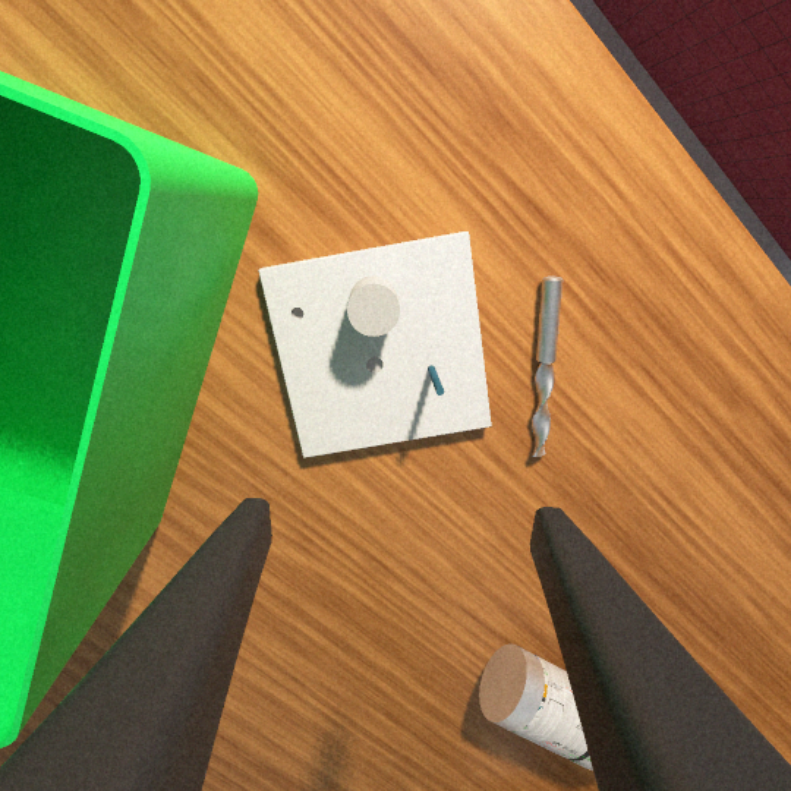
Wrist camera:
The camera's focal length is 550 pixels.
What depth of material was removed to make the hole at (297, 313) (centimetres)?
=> 0.8
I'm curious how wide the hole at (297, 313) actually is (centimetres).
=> 0.7
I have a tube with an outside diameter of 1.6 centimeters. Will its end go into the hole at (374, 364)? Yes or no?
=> no
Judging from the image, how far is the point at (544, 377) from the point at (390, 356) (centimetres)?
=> 9.4
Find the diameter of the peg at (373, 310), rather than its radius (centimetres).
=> 2.7
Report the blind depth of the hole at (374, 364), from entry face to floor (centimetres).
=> 0.5
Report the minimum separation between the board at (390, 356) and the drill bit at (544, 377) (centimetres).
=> 2.6
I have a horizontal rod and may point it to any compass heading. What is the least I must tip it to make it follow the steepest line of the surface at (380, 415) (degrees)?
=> 0
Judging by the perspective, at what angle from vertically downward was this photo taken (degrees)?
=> 19
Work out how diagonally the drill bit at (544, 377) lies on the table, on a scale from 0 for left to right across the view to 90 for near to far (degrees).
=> 89
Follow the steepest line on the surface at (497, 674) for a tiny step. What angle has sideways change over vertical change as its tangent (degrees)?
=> 0
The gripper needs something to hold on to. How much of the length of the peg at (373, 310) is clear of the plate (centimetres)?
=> 3.5
